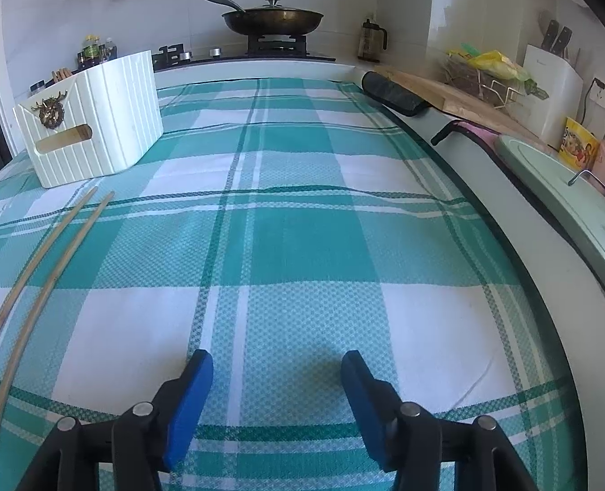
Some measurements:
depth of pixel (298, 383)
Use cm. 11.0
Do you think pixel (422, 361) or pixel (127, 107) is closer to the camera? pixel (422, 361)
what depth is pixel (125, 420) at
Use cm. 5.5
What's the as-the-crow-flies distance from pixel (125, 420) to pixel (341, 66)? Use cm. 72.8
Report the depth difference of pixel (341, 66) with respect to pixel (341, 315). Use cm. 43.2
